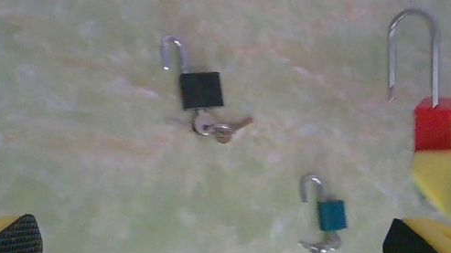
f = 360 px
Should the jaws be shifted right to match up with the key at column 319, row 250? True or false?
True.
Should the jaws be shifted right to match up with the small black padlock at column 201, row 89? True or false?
False.
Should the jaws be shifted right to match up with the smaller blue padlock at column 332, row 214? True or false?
True.
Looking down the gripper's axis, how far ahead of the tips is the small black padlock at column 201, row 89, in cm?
Projected onto the approach axis, the distance from the fingertips to the small black padlock at column 201, row 89 comes to 17.7 centimeters.
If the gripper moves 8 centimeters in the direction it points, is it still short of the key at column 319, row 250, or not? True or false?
True.
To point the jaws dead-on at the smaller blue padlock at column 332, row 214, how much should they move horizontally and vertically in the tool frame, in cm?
The in-plane displacement from the gripper axis to the smaller blue padlock at column 332, row 214 amounts to 10.3 centimeters to the right and 16.5 centimeters down.
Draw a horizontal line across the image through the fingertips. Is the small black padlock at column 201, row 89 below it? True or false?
False.
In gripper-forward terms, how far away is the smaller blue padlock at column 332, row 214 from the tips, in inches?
Ignoring sideways offset, the smaller blue padlock at column 332, row 214 is ahead of the fingertips along the approach axis by 6.2 inches.
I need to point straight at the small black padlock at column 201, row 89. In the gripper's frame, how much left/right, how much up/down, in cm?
The alignment correction needed for the small black padlock at column 201, row 89 in the gripper's own frame is 1.1 centimeters to the left and 5.4 centimeters down.
